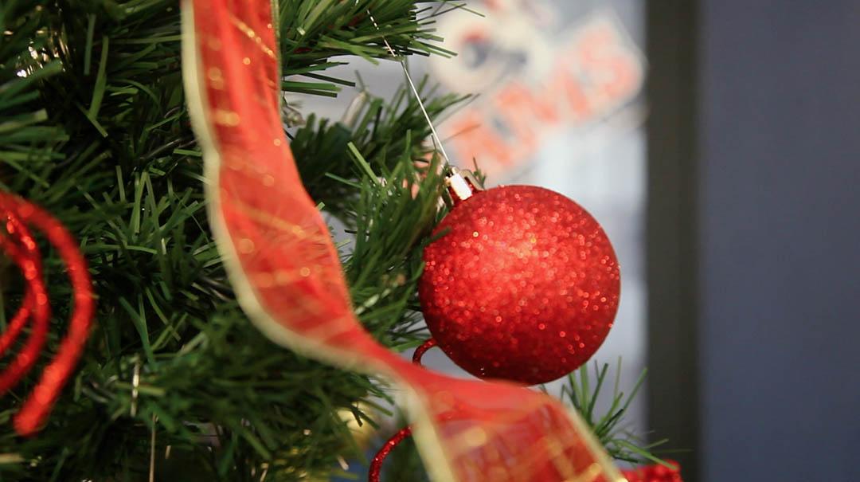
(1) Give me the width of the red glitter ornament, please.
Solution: Approximately 60 mm
